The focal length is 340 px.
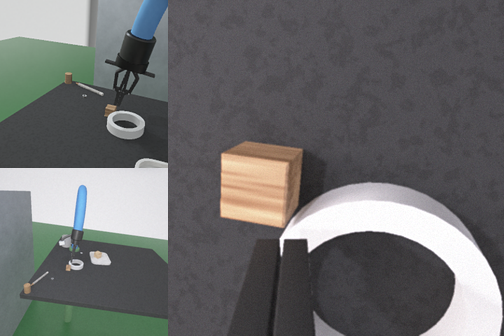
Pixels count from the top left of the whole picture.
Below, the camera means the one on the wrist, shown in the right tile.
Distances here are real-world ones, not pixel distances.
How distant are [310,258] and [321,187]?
39mm

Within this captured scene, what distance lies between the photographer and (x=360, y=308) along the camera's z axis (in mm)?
177

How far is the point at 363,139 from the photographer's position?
0.15 metres

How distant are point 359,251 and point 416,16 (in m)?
0.11

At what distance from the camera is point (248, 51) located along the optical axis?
0.490 feet

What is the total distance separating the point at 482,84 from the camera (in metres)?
0.14

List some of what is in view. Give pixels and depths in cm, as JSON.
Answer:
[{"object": "block", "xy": [261, 183], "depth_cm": 13.5}]

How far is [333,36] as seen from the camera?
0.14 m

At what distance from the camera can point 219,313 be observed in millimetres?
189

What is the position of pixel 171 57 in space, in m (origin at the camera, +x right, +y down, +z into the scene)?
(-0.077, -0.052, 0.154)

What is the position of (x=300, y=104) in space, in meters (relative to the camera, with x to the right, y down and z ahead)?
(-0.016, -0.028, 0.153)

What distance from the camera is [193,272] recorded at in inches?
7.25

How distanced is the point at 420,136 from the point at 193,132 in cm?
10.7

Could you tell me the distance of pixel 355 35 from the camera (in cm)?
14.3
